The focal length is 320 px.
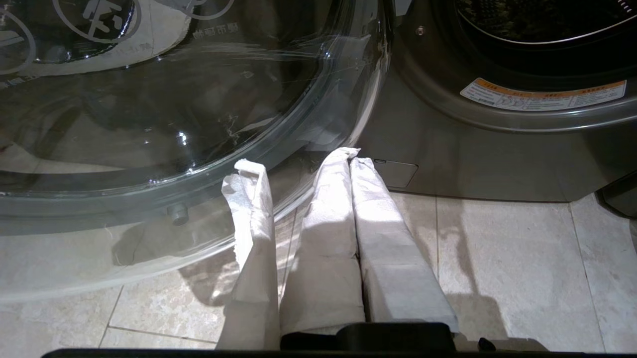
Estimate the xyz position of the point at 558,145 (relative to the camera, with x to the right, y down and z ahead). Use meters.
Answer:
(0.431, -0.069, 0.567)

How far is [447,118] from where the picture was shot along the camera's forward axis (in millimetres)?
530

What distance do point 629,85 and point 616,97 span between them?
0.075 ft

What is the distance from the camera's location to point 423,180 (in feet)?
2.359

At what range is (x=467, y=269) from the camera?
715 millimetres

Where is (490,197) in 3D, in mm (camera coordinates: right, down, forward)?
(417, 31, 766)

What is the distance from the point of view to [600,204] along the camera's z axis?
2.585 feet

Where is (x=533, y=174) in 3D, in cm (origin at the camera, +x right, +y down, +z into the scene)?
(44.8, -2.2, 65.9)

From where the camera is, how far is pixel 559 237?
2.464 ft

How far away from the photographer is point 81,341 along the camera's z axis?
2.107 feet

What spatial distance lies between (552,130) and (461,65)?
0.671ft

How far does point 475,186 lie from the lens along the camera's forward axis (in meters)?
0.721

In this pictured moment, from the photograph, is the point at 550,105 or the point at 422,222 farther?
the point at 422,222

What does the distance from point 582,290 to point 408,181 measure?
1.458 feet

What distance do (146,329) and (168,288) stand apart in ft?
0.285

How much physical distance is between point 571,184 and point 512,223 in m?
0.148

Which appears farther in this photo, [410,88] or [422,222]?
[422,222]

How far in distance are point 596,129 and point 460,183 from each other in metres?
0.254

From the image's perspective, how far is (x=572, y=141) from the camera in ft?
1.824

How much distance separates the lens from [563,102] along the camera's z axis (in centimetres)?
51.2

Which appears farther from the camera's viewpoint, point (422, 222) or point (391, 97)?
point (422, 222)
